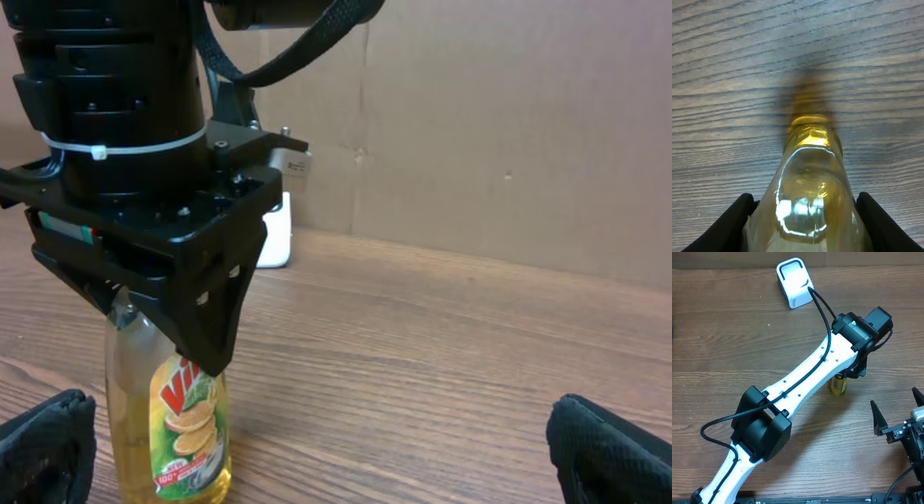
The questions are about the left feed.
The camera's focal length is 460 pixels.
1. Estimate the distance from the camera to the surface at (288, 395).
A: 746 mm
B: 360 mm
B
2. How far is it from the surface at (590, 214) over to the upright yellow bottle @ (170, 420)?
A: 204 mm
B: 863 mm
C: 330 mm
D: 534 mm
D
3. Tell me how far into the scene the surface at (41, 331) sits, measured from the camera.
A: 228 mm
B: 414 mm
B
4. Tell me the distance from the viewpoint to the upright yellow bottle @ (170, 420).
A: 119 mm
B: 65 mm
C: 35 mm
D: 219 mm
D
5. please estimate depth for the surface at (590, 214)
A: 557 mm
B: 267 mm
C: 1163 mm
A
